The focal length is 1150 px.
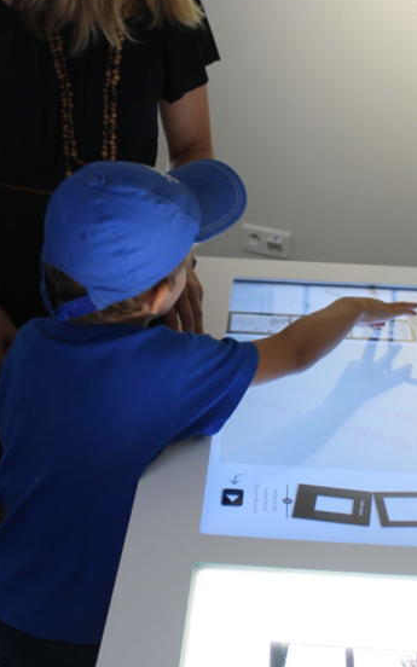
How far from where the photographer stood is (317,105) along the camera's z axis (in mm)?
3670

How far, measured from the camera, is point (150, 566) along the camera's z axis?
1.23 meters

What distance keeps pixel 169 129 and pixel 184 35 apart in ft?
0.56

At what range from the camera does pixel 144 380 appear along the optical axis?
1.30 m

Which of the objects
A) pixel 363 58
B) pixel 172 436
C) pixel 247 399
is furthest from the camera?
pixel 363 58

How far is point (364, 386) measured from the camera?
166cm

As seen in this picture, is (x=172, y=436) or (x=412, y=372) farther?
(x=412, y=372)

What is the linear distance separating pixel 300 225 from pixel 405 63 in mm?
671

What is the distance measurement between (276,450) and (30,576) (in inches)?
13.6

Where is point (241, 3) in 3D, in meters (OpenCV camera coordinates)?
(0.11, -1.07, 3.66)

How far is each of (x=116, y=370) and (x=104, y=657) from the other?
1.05 feet

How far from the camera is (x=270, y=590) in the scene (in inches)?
48.6

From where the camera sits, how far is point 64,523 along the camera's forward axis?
1354 mm

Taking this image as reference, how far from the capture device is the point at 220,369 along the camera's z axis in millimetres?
1334

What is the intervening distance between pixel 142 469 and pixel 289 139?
8.33 ft

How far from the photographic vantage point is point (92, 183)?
49.7 inches

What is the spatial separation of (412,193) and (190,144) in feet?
6.09

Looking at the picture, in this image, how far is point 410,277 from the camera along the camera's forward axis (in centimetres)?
204

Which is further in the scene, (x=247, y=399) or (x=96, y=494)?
(x=247, y=399)

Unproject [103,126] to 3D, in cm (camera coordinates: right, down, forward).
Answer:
(-16, -32, 173)

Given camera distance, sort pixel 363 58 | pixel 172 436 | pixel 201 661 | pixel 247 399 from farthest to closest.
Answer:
pixel 363 58, pixel 247 399, pixel 172 436, pixel 201 661

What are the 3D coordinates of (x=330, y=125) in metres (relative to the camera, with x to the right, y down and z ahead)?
(0.39, -0.67, 3.68)
